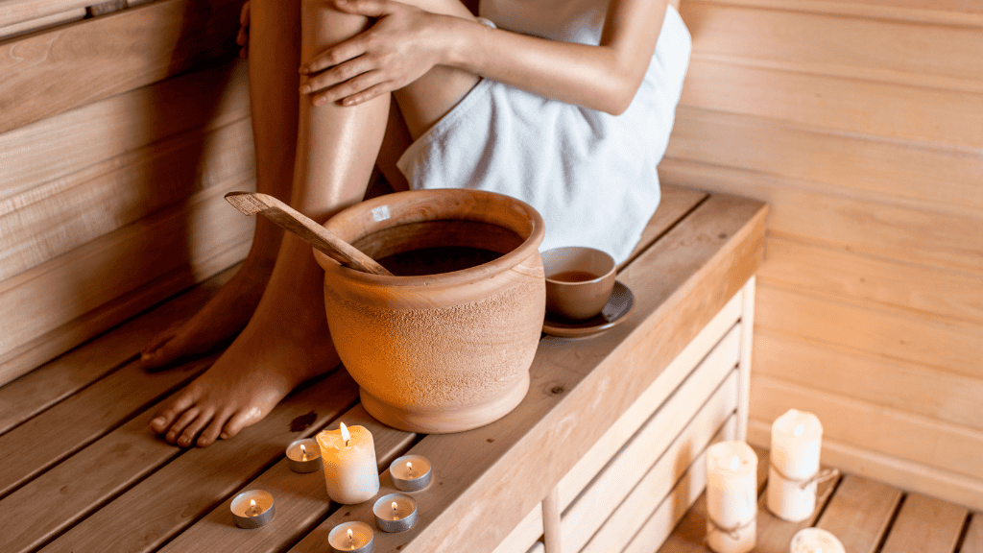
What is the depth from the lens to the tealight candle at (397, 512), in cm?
104.7
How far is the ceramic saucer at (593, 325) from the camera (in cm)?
137.8
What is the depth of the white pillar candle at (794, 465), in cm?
173.9
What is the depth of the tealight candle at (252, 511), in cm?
106.9
